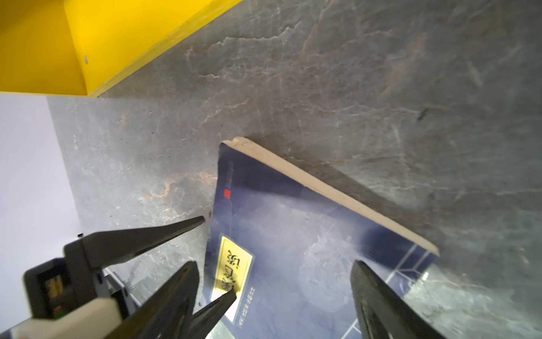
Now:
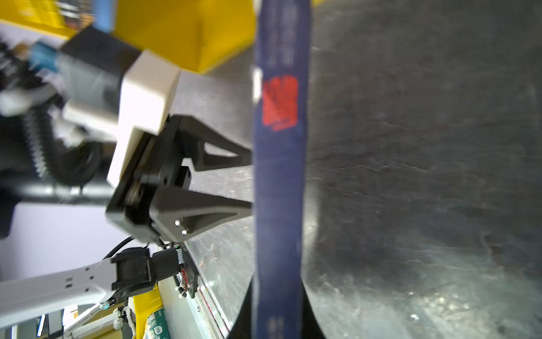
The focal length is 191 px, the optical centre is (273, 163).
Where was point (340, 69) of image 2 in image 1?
[241, 100]
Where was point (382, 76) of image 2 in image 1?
[281, 111]
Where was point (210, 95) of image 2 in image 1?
[111, 121]
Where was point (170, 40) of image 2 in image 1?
[27, 60]
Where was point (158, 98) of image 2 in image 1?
moved
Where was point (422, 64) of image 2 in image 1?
[313, 101]
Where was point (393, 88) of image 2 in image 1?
[292, 123]
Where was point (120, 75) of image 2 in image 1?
moved
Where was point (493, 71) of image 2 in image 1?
[368, 112]
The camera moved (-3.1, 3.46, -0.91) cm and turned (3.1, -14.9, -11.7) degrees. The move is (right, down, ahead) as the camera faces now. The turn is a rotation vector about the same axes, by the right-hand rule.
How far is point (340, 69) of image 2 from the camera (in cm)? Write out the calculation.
In image 1: (241, 100)
Lens distortion: small, but non-square pixels can throw off triangulation
Depth by eye ≈ 15.1 cm
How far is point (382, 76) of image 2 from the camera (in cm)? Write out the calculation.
In image 1: (281, 111)
Lens distortion: small, but non-square pixels can throw off triangulation
Depth by eye ≈ 12.9 cm
